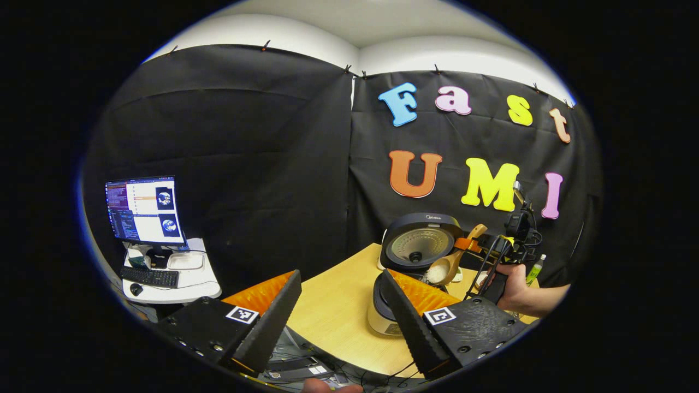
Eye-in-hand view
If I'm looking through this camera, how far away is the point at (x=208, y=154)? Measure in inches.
22.7 inches

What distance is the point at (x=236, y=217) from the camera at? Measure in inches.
29.0 inches

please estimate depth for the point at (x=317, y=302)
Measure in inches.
18.6 inches

